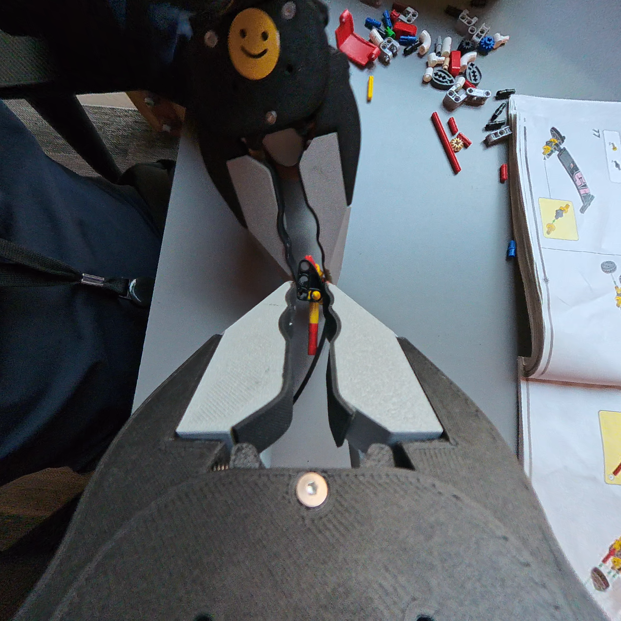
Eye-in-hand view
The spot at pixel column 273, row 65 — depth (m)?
0.132 m

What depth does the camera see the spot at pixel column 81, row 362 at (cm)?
22.9 cm

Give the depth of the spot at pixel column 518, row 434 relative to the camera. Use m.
0.225 m

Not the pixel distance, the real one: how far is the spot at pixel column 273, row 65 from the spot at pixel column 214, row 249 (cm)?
14.5 cm

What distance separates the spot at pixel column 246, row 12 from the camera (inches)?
4.9 in

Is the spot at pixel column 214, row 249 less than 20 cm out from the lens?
No

